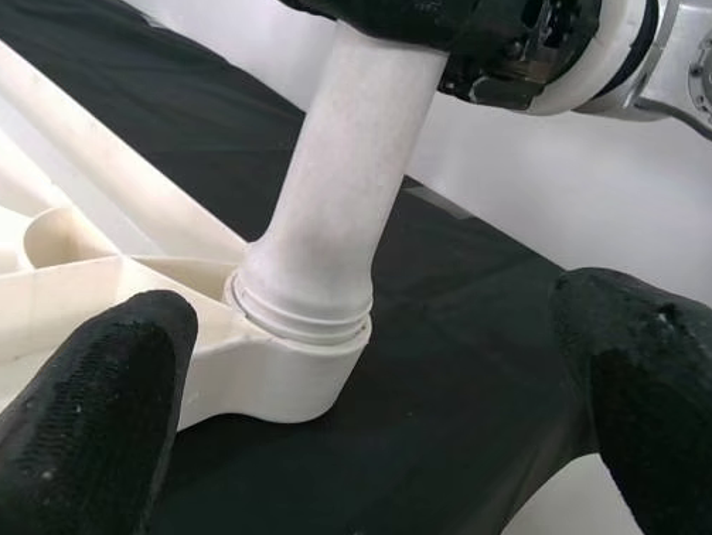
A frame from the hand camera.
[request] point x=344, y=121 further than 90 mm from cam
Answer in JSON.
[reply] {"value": true}
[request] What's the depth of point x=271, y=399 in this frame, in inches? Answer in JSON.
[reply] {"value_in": 8.3}
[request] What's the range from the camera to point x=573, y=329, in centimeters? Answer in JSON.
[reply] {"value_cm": 9.4}
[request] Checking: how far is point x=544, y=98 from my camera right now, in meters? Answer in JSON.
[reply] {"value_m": 0.197}
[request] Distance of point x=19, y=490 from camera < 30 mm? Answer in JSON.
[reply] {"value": false}
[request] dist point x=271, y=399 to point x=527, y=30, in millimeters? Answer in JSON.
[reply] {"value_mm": 146}
